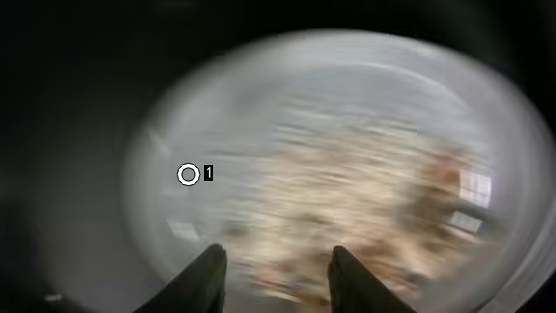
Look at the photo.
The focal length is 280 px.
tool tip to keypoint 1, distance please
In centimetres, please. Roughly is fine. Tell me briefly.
I'd put it at 8 centimeters.
